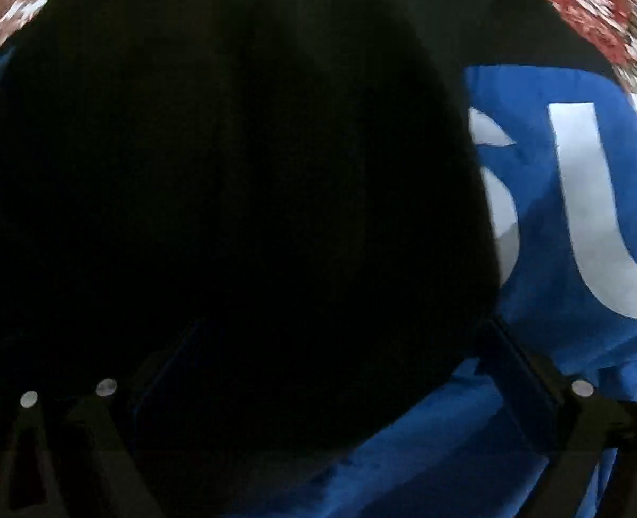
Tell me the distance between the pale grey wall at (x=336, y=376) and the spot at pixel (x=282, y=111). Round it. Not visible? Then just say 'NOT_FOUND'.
NOT_FOUND
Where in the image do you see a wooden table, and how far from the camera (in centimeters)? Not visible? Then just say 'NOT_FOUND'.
NOT_FOUND
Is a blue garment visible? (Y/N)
Y.
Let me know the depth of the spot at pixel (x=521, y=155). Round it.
12cm.
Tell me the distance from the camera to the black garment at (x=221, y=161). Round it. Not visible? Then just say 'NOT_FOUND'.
11cm.
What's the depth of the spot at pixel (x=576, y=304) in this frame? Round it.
10cm.
